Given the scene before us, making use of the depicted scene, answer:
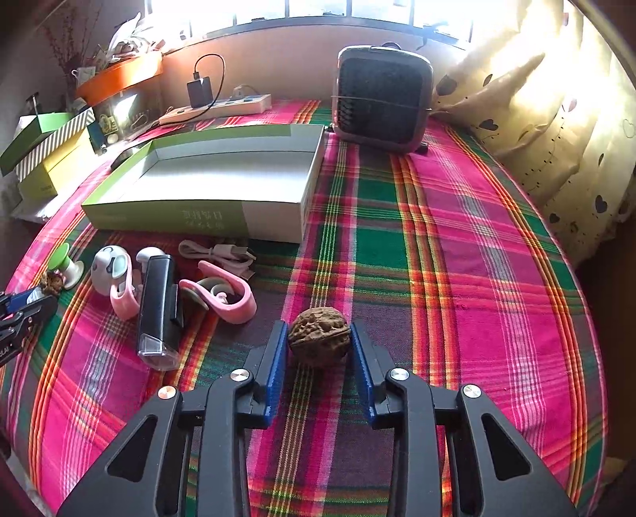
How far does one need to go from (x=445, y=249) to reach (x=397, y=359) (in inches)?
3.83

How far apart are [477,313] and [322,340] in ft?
0.353

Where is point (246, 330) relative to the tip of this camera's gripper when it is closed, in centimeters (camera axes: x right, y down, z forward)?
(-4.0, -0.1, 0.1)

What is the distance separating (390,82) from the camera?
0.201 m

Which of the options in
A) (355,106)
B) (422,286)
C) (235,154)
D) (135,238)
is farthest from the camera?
(235,154)

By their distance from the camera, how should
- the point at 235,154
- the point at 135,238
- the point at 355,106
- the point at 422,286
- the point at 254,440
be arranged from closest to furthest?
the point at 254,440
the point at 422,286
the point at 135,238
the point at 355,106
the point at 235,154

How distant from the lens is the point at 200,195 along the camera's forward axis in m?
0.211

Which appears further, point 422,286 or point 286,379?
point 422,286

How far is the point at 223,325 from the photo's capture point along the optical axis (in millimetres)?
132

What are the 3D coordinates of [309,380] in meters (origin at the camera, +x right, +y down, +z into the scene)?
(-0.003, 0.057, 0.113)

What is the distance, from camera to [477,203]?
0.701ft

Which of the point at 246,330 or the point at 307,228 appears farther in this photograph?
the point at 307,228

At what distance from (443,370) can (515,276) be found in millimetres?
114

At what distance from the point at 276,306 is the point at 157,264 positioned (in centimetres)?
7.8

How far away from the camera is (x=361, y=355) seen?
0.298 ft

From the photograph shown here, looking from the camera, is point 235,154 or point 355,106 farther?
point 235,154

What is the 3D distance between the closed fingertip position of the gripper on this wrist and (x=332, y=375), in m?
0.024

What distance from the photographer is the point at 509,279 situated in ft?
0.495

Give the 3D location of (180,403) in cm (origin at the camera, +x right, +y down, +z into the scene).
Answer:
(-4.5, 4.5, 6.3)

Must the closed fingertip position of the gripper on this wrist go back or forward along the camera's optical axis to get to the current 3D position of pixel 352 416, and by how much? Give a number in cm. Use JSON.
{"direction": "back", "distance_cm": 2.8}

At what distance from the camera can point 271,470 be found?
0.272 ft

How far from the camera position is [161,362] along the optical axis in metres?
0.100

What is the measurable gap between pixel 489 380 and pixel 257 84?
67.7cm

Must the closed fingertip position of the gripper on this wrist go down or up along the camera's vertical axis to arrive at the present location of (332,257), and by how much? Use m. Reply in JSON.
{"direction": "up", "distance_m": 0.043}

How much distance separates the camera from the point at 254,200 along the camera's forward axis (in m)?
0.142

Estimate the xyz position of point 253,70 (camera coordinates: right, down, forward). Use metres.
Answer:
(-0.154, -0.479, 0.442)

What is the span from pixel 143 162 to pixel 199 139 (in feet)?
0.287
